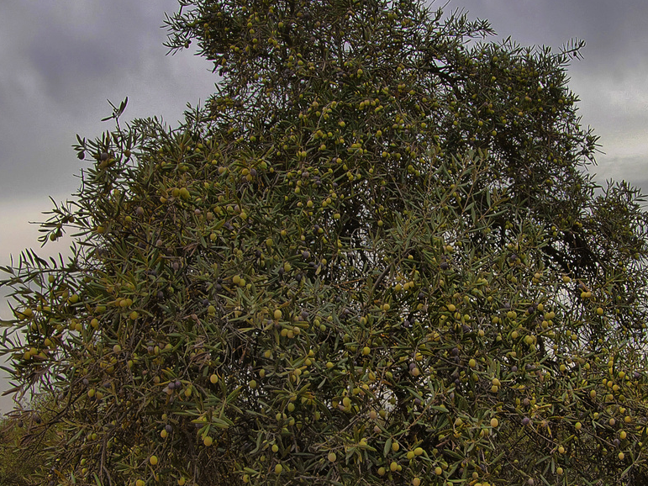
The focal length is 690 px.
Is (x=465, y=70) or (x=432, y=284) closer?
(x=432, y=284)

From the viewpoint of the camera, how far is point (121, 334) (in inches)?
169

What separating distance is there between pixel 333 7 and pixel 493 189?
265 cm

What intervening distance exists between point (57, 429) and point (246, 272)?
6.58 ft

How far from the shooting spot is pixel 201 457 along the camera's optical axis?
451cm

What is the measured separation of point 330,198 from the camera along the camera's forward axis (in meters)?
5.47

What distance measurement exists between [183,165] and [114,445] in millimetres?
1982

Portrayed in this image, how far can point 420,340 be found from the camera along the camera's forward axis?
172 inches

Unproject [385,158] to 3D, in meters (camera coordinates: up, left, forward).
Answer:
(0.75, -0.56, 6.23)

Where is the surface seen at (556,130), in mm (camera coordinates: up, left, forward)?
(1317, -2747, 8026)

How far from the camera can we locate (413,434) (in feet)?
15.6

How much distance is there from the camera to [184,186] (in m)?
4.77

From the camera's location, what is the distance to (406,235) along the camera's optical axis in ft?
16.1

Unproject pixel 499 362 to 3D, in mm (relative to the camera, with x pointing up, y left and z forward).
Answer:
(-773, -1139, 4352)

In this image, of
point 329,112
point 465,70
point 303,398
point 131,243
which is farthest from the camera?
point 465,70

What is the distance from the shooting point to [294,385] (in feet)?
13.2

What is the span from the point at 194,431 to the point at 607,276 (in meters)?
4.64

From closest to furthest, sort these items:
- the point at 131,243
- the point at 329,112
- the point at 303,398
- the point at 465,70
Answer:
the point at 303,398 → the point at 131,243 → the point at 329,112 → the point at 465,70

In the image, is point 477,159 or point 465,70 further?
point 465,70

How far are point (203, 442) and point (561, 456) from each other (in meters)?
2.37

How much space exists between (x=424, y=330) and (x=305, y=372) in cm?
92

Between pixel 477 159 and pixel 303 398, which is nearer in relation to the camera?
pixel 303 398

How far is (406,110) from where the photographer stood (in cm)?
680
